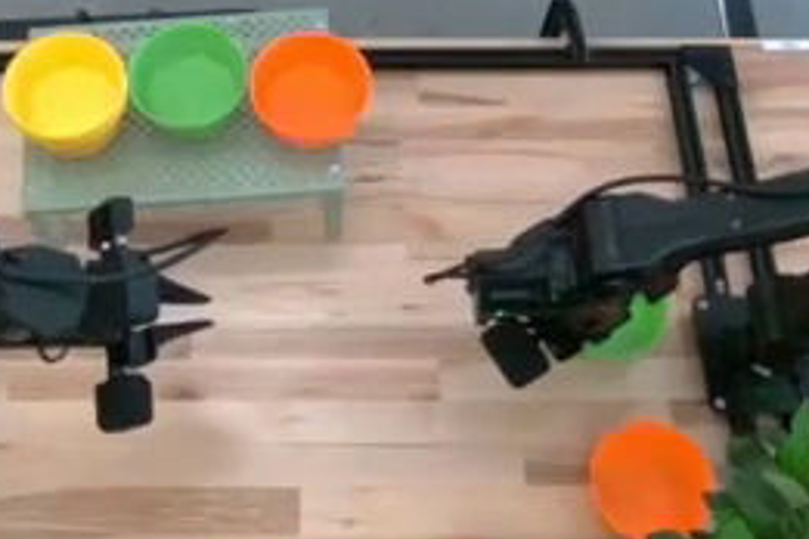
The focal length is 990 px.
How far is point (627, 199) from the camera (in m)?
0.75
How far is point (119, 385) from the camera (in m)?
0.76
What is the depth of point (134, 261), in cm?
73.7
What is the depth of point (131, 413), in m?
0.75
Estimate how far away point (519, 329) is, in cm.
91.0
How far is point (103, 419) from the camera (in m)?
0.77
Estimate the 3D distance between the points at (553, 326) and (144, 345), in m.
0.38
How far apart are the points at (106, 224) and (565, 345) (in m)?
0.43
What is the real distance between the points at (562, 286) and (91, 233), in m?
0.39
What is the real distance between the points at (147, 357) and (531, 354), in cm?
35.2
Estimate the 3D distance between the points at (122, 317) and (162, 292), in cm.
10.0
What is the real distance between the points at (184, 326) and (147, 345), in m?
0.04
